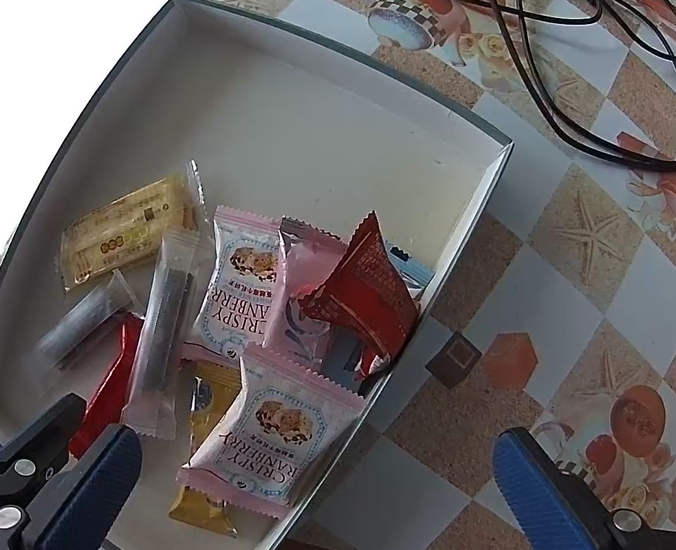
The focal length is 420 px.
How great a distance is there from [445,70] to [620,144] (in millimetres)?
137

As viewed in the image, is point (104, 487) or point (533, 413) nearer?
point (104, 487)

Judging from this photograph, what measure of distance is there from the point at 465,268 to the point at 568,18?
236 mm

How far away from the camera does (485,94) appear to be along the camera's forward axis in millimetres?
247

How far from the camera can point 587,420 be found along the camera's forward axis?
0.721 ft

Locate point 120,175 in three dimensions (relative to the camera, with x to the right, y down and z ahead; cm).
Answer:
(-13.4, -6.4, 23.3)

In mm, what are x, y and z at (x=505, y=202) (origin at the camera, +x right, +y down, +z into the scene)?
(100, -44, 237)

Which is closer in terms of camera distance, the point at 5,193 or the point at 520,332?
the point at 520,332

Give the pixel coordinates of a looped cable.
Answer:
[599,0]

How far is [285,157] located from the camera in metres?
0.234

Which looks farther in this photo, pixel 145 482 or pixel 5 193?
pixel 5 193

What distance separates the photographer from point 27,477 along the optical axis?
73mm

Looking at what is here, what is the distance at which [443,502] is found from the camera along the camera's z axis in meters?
0.216

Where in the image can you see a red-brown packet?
(366, 290)

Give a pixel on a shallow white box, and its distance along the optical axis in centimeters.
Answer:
(311,63), 23.5 centimeters

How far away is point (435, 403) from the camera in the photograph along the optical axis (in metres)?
0.224

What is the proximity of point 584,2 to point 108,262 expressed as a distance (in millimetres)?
416

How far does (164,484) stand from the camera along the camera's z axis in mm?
208

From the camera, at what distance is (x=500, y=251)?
0.234 metres

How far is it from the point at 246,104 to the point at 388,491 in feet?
0.792
